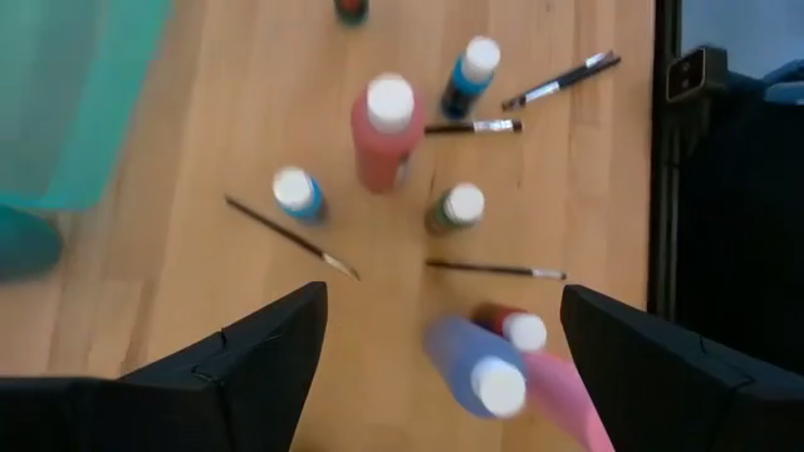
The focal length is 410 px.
Question: How far does the paintbrush located at (324, 256) lie from the point of view of this shot, in cm? Digits only.
Answer: 38.0

Question: How far does the purple bottle lie from the point of view of this shot, in cm? Digits only.
Answer: 24.6

Question: Camera view: the purple bottle left or right of the gripper?
Answer: right

